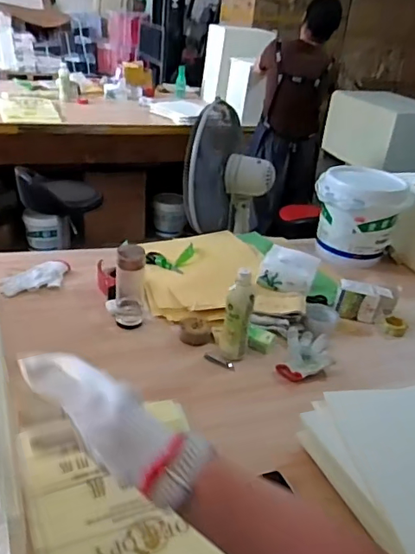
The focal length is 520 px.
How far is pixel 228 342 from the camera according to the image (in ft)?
3.663

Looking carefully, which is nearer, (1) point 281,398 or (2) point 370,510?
(2) point 370,510

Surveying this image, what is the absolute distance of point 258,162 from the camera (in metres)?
1.612

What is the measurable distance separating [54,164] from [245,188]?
54.82 inches

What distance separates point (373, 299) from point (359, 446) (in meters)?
0.455

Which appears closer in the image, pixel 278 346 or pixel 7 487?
pixel 7 487

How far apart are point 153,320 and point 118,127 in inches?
65.00

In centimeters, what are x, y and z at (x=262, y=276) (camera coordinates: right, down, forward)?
(14.4, -0.1, 137.4)

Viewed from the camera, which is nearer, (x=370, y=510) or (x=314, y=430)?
(x=370, y=510)

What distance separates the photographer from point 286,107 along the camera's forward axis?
8.138 feet

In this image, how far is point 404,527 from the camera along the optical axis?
2.992ft

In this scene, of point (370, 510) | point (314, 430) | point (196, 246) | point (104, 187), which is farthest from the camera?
point (104, 187)

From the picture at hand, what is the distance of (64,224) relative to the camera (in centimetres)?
218.3

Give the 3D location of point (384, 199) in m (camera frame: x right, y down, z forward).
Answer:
(0.491, -0.214, 1.476)

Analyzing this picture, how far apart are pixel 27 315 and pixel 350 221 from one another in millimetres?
940

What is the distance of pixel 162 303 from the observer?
1312 millimetres

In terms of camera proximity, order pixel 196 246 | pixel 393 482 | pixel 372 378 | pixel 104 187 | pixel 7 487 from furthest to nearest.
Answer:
pixel 104 187
pixel 196 246
pixel 372 378
pixel 393 482
pixel 7 487

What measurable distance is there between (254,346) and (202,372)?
134 millimetres

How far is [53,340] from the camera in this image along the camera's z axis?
1.181 metres

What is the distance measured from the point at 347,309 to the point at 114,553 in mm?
864

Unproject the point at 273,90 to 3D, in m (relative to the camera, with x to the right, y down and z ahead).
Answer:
(0.309, -0.873, 2.511)

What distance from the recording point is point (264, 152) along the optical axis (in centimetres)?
263.5

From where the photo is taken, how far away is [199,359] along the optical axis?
3.763 ft
